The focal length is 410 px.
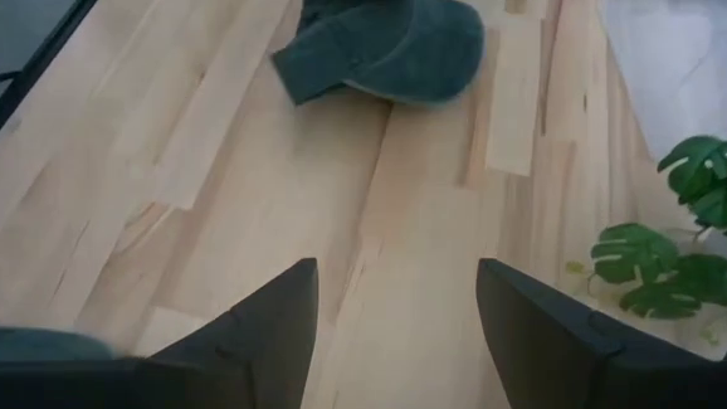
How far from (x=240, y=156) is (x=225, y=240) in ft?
0.257

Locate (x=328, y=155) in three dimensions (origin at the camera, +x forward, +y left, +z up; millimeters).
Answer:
(362, 31, 43)

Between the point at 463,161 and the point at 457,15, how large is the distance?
5.77 inches

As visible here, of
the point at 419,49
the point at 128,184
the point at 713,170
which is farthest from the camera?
the point at 419,49

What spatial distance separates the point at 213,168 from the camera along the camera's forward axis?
35.3 centimetres

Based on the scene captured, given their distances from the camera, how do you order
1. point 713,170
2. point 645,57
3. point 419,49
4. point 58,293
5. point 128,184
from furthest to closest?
point 645,57 → point 419,49 → point 128,184 → point 58,293 → point 713,170

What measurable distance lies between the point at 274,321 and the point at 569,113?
15.83 inches

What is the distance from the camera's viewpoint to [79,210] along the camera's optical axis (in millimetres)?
331

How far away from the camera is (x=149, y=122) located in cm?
37.0

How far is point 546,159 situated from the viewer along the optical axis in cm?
36.9

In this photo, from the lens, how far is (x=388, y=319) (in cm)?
30.5

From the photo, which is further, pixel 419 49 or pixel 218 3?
pixel 218 3

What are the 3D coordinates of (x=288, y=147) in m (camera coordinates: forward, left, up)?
(0.364, 0.067, 0.050)

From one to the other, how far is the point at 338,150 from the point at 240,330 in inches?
12.11

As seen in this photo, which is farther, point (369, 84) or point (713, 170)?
point (369, 84)

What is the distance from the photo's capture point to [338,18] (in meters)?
0.353

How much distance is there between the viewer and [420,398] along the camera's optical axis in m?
0.282

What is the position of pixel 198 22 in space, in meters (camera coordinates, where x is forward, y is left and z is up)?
(0.426, 0.174, 0.192)

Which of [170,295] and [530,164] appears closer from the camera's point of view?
[170,295]

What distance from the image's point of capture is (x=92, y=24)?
0.421 m

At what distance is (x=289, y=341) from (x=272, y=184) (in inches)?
11.13

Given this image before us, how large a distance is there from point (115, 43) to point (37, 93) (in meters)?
0.086

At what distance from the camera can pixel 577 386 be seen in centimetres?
6.6
